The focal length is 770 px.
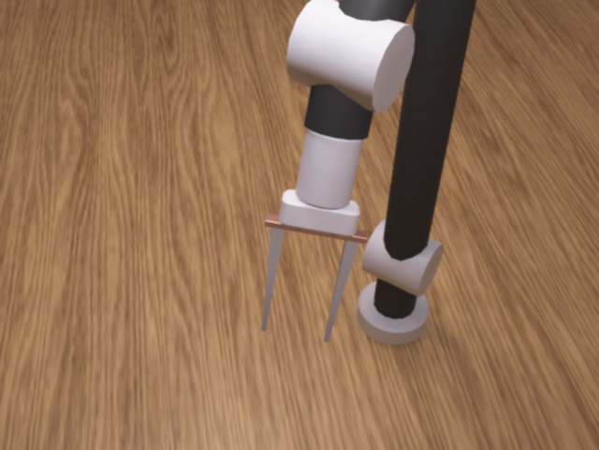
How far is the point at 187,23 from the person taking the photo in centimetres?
177.9

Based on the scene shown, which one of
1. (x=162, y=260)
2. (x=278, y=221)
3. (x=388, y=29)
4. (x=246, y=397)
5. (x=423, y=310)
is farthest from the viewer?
(x=162, y=260)

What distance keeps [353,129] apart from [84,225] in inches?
28.36

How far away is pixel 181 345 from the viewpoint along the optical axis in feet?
3.625

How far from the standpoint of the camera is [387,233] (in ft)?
3.336

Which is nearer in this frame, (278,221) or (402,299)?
(278,221)

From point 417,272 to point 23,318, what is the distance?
1.887 ft

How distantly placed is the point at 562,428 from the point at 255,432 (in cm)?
41.0

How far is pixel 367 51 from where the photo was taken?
0.643 metres

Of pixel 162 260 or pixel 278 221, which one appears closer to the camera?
pixel 278 221

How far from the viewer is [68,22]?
5.784 ft

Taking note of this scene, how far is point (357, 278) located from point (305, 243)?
0.112m

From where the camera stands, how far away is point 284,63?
167.2 cm

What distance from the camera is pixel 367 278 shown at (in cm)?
121.5

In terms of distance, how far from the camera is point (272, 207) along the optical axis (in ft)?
4.359

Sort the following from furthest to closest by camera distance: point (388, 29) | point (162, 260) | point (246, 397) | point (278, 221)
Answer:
point (162, 260), point (246, 397), point (278, 221), point (388, 29)

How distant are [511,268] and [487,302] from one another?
0.298 feet

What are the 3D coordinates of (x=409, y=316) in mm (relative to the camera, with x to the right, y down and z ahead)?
(159, 132, 1116)

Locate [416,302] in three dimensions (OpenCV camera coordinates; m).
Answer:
(0.173, 0.114, 1.137)

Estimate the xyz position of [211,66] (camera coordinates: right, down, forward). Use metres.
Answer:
(-0.187, -0.340, 1.651)

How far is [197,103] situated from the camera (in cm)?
154.7

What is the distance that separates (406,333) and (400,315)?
0.027m
